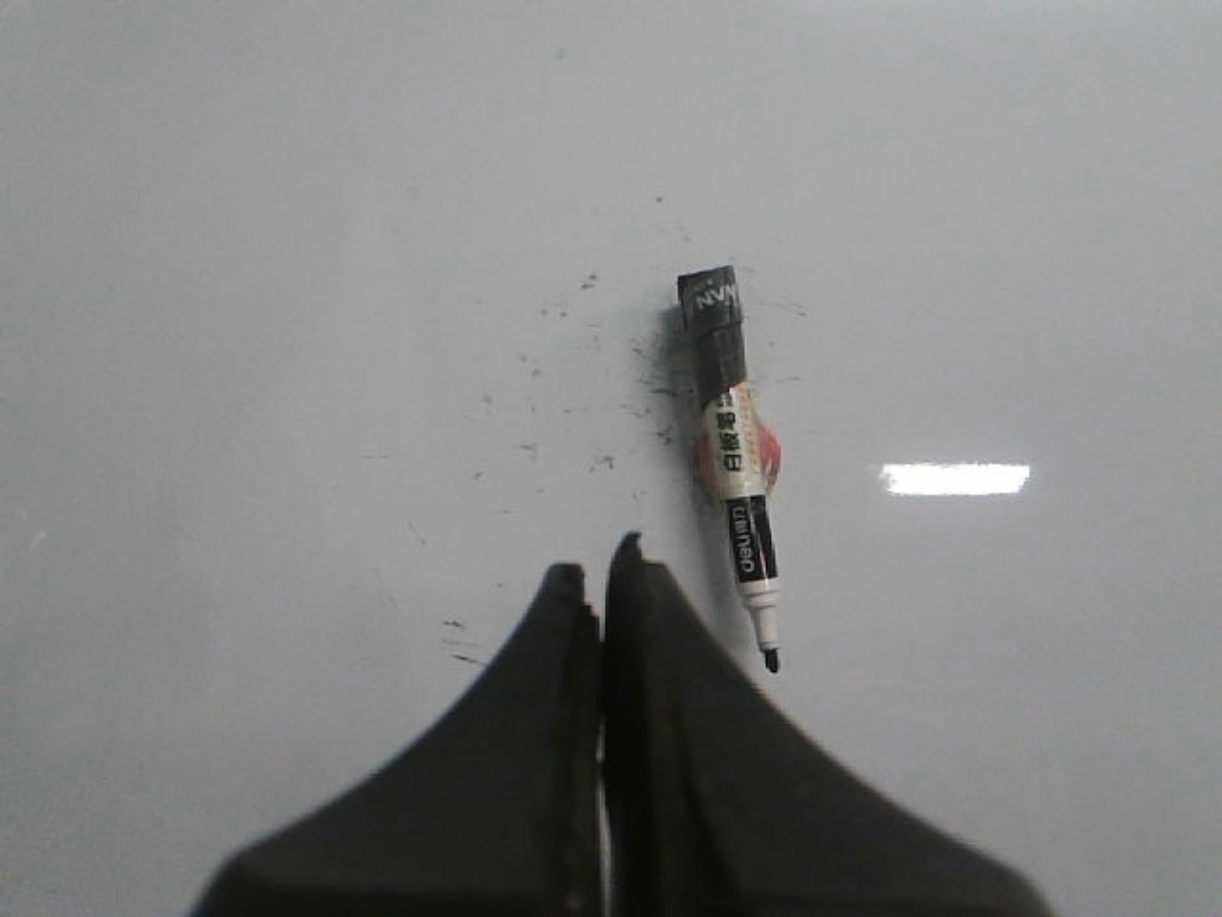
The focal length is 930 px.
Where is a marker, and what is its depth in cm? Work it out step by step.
Position in the image: (739, 453)
Edge pixels: (693, 273), (778, 604)
Size in pixels = √((778 - 693)² + (604 - 273)²) = 342 px
Actual size ≈ 11.7 cm
Depth = focal length · actual size / size in pixels = 930 · 11.7 / 342 = 31.8 cm
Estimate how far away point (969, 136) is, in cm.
35.5
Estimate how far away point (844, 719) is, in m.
0.34
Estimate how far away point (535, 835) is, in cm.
6.3
